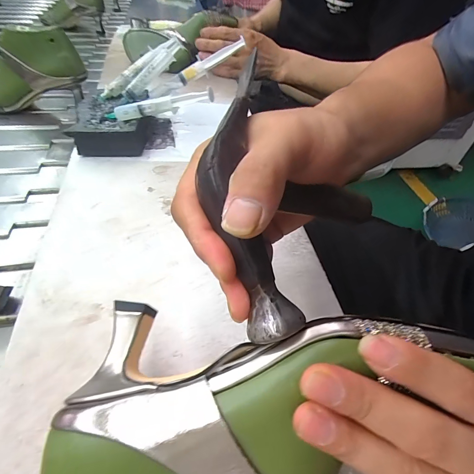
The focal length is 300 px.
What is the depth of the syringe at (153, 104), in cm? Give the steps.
Opposite edges: (106, 116), (213, 95)
Physical size ≈ 12.8 cm
Apparent size = √((213 - 106)² + (116 - 95)²) = 109 px
Depth = focal length · physical size / apparent size = 300 · 12.8 / 109 = 35.2 cm
